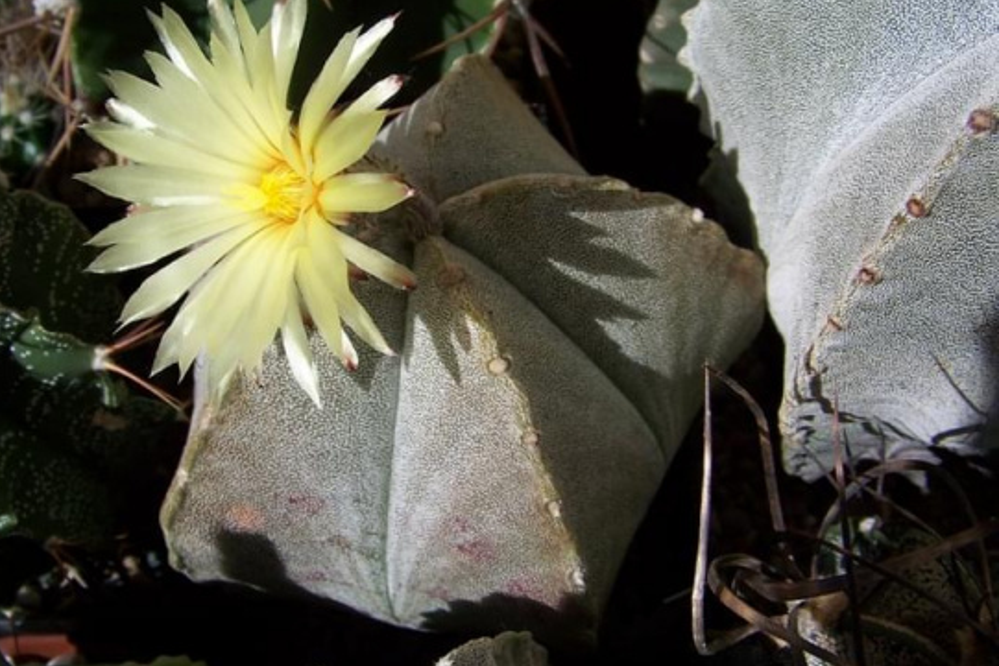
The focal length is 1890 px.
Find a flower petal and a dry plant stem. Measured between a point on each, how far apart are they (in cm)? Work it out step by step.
Flower petal: at (168, 152), depth ≈ 29.0 cm
Dry plant stem: at (704, 545), depth ≈ 28.8 cm
Gap in the image plane ≈ 10.2 cm
Depth gap = 29.0 − 28.8 = 0.2 cm
Distance = √(gap in the image plane² + depth gap²) = √(10.2² + 0.2²) = 10.2 cm
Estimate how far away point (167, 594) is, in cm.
39.6
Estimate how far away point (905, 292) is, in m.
0.31
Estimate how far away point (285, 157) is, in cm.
28.5
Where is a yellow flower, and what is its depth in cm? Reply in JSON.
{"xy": [248, 194], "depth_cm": 28.7}
